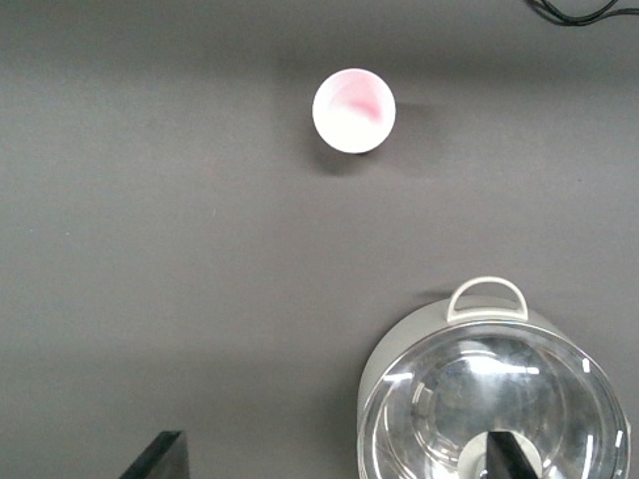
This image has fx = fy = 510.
The surface at (x=542, y=247) sits 54 centimetres from the camera.
From where the picture was taken, the surface at (x=364, y=114) is about 54 centimetres away.
The depth of the surface at (x=264, y=328) exceeds that of the surface at (x=556, y=415) by 10 centimetres.
Of the two, the surface at (x=553, y=377) and the surface at (x=42, y=185), the farther is the surface at (x=42, y=185).
The estimated depth of the surface at (x=55, y=147) from the camera is 60 centimetres.
distance from the surface at (x=55, y=147) to the surface at (x=42, y=185) is roughly 5 centimetres
